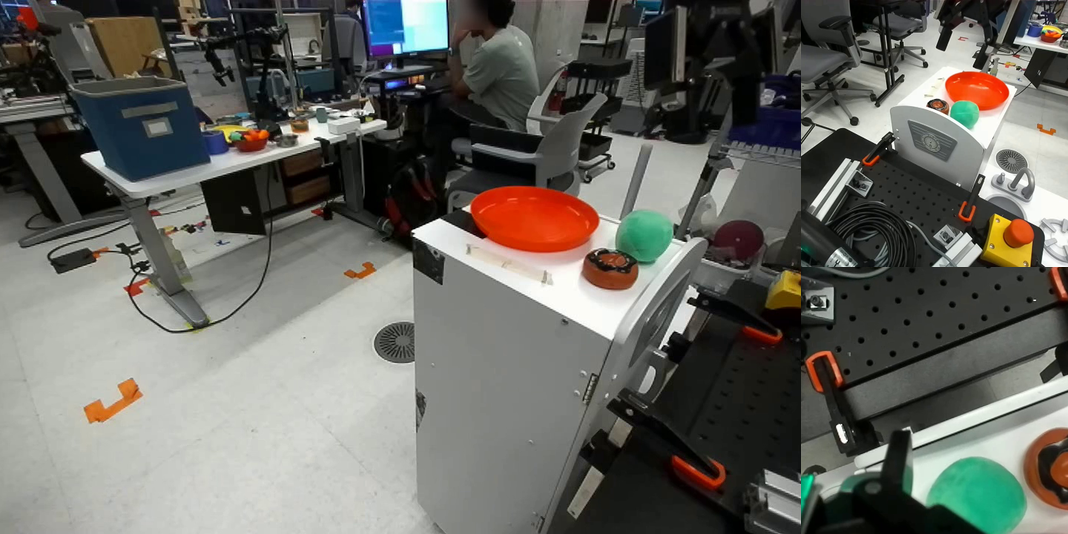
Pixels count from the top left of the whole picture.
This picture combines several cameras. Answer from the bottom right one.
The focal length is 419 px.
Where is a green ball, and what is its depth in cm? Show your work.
Pixel: (977, 494)
Endpoints: (940, 473), (1024, 514)
Size in the image = sqrt((1024 - 940)**2 + (514 - 473)**2) = 93 px
Actual size ~ 6.2 cm
Distance = focal length * actual size / size in the image = 419 * 6.2 / 93 = 27.9 cm
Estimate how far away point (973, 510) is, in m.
0.265
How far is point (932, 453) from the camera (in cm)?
32.9
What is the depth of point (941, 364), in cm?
44.3
